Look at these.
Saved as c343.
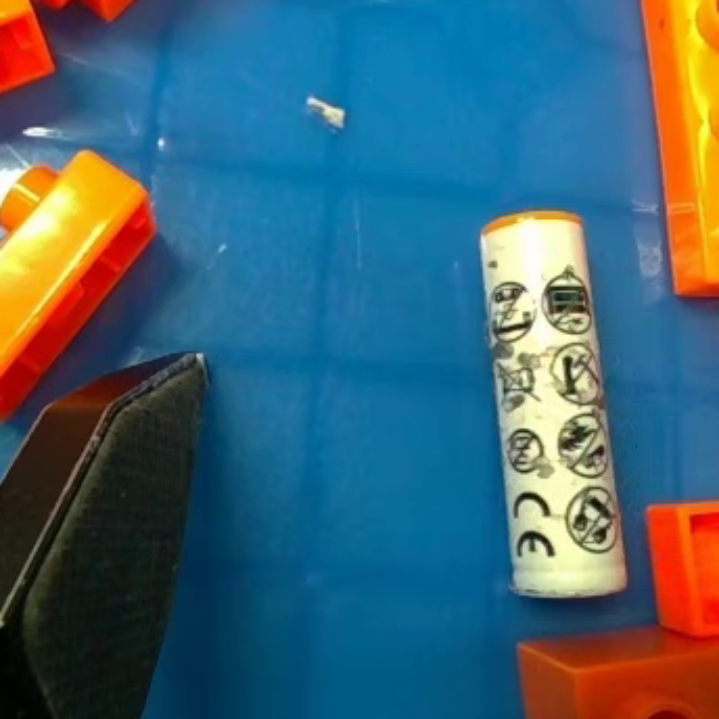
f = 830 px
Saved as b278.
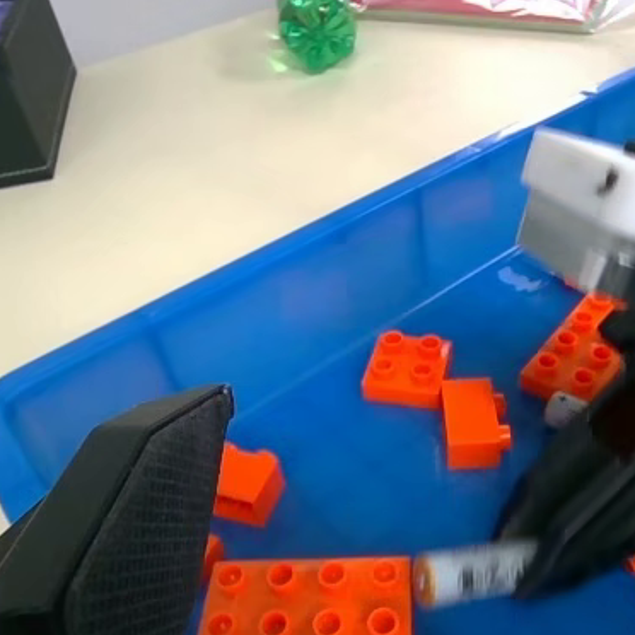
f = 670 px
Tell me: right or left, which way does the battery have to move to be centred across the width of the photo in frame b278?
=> Left.
